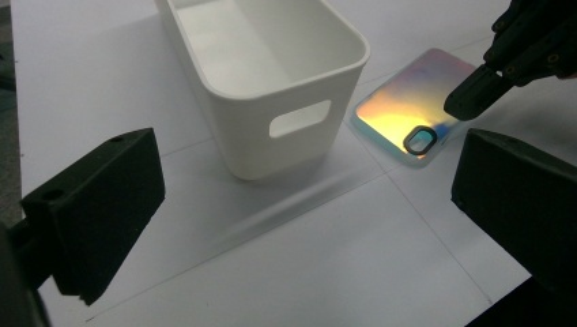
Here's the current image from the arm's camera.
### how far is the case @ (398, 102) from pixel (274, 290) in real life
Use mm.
roughly 190 millimetres

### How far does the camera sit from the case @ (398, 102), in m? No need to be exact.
That's 0.26 metres.

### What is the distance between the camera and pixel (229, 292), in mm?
Around 181 millimetres.

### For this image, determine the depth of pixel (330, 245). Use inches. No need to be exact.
It's roughly 8 inches from the lens.

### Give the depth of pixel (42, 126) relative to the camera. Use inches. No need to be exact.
Close to 10 inches.

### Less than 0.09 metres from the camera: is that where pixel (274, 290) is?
no

